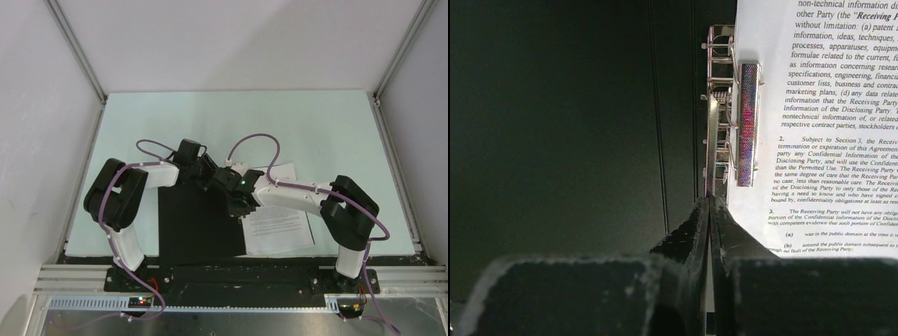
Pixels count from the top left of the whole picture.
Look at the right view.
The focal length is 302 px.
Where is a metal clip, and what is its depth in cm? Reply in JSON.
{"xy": [746, 123], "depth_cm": 15.8}
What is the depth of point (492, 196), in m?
0.19
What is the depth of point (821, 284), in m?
0.03
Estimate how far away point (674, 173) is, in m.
0.18
